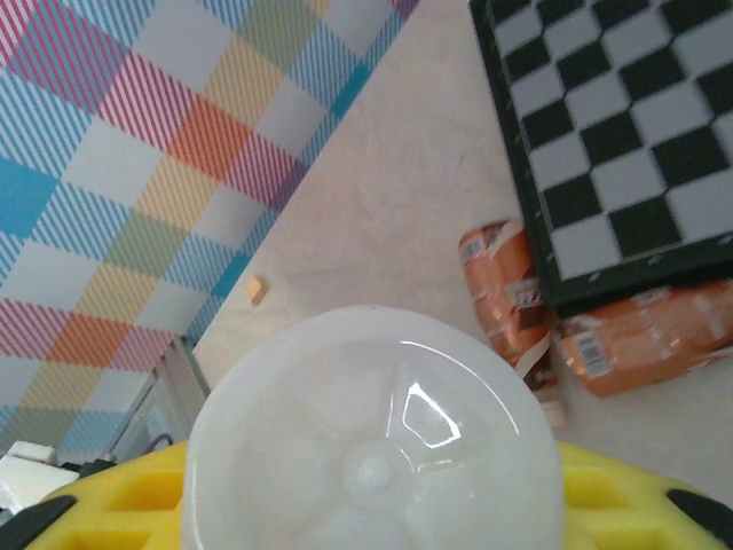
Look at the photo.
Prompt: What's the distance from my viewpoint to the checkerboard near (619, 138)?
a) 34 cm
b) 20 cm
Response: a) 34 cm

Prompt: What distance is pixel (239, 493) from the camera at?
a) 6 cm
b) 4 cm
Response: a) 6 cm

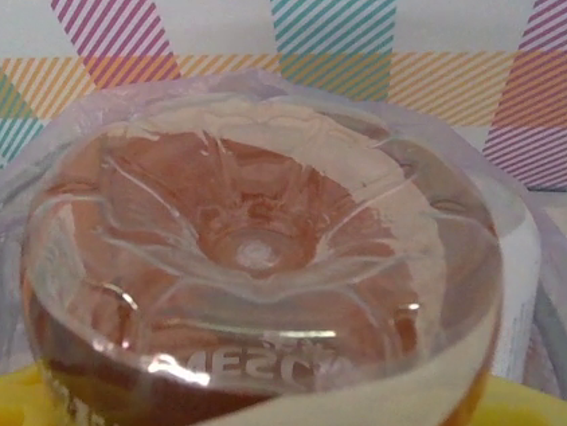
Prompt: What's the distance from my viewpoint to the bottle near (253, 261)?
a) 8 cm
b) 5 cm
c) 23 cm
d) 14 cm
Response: a) 8 cm

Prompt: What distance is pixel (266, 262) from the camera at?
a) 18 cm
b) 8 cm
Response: b) 8 cm

